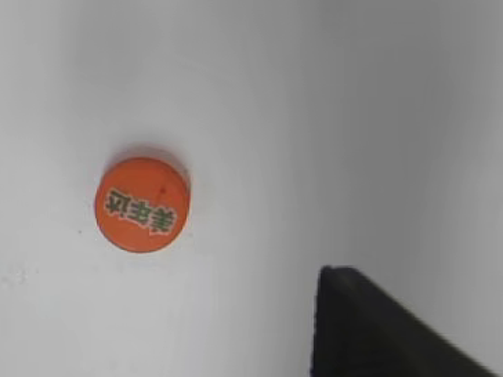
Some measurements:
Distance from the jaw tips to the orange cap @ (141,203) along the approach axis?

around 80 millimeters

